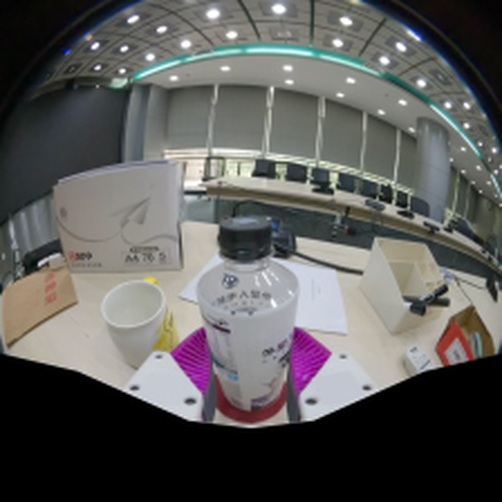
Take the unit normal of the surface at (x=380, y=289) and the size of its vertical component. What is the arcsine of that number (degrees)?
2 deg
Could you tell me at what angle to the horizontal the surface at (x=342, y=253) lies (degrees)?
0 deg
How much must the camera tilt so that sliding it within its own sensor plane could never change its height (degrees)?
64 deg
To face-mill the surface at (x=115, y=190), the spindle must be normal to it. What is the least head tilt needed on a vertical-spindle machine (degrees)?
88 deg
